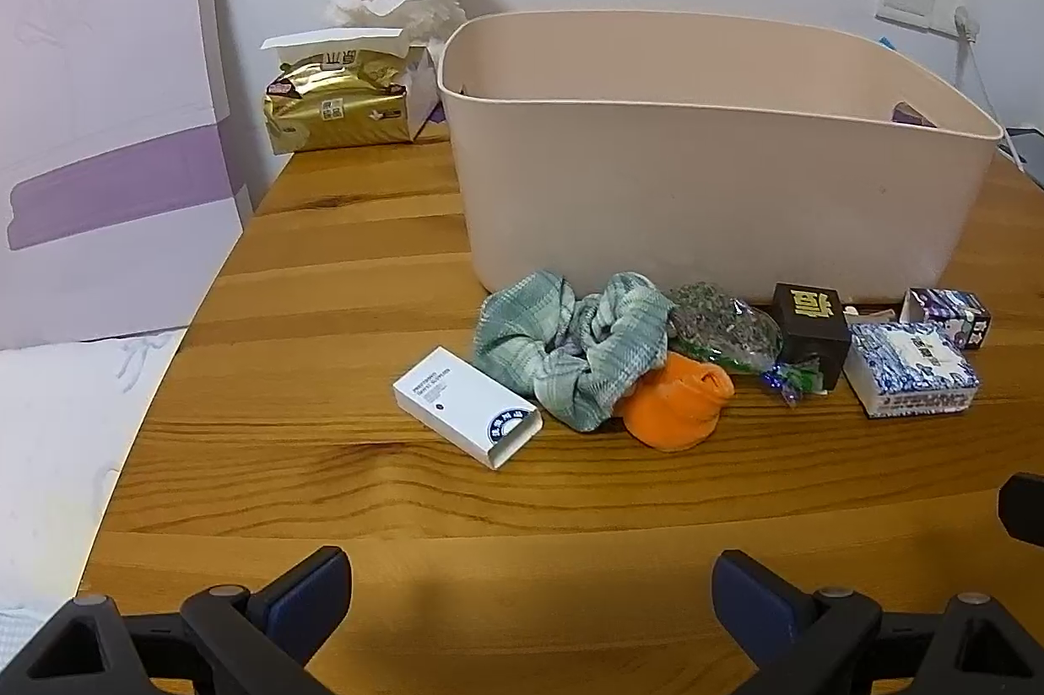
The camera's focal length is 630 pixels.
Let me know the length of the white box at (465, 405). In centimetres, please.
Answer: 6.1
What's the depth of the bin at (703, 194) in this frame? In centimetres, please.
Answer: 25.5
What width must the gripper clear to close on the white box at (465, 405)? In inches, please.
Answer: 1.3
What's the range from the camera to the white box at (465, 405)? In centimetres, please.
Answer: 26.1
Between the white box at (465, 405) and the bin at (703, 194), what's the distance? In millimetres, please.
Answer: 137
